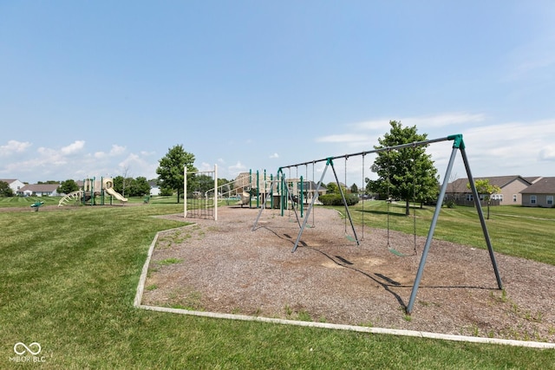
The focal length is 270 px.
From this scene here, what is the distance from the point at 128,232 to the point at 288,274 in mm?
7184

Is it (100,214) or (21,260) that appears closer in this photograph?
(21,260)

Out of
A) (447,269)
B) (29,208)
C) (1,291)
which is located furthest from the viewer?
(29,208)

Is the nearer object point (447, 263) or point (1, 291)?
point (1, 291)

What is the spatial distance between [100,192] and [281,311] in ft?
96.1

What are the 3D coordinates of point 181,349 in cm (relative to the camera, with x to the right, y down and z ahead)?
(-113, 194, 322)

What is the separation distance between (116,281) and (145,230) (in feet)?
18.1

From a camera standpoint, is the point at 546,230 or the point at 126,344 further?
the point at 546,230

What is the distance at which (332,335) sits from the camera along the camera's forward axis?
140 inches

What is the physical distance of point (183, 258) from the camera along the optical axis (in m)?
7.22

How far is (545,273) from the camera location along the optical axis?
6363 millimetres

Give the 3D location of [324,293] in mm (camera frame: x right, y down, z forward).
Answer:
(847, 1943, 4922)

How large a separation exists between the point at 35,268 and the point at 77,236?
3.60 m

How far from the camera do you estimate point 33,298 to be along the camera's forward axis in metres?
4.59

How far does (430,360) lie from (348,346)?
0.90m

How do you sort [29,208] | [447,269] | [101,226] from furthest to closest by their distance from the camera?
[29,208] → [101,226] → [447,269]

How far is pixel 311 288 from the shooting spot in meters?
5.16

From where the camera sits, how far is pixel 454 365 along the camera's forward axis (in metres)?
3.02

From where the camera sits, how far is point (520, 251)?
28.2ft

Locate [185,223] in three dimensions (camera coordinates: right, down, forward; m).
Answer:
(-4.26, 1.80, 12.66)

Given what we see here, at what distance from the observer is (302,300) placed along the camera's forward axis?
4.64m

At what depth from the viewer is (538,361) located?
315cm

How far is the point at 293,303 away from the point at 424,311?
2057mm
